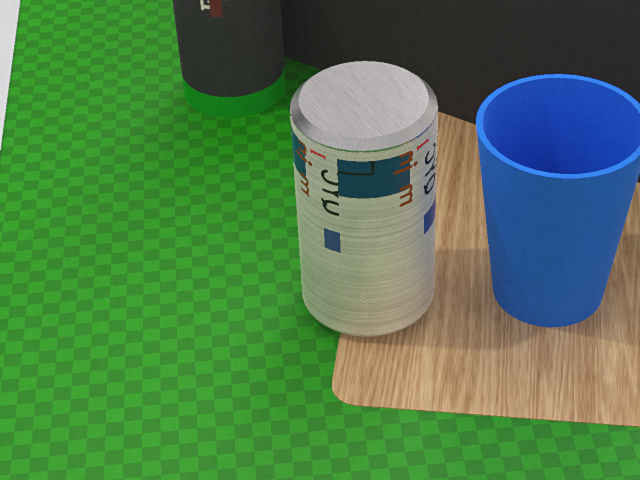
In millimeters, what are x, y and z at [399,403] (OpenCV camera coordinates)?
(37, 76, 653)

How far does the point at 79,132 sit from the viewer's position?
821 mm

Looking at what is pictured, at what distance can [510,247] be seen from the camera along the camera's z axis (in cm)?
65.6

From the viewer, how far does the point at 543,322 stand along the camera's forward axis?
684 mm

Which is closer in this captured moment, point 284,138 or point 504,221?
point 504,221

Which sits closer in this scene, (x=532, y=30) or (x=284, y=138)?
(x=532, y=30)

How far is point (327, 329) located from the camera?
27.23 inches

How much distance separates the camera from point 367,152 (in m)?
0.605

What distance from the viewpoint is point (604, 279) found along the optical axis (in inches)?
26.63

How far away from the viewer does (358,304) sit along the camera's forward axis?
26.22 inches

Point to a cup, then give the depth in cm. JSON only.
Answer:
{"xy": [553, 212], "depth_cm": 62.6}

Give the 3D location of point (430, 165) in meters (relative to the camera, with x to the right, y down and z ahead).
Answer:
(0.050, -0.033, 0.633)

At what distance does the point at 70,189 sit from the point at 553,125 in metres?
0.273

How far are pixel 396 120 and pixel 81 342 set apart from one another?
0.651ft

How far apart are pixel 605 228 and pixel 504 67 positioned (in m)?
0.162

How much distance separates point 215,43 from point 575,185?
0.860ft

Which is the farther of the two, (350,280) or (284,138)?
(284,138)

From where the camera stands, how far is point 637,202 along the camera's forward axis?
75.3cm
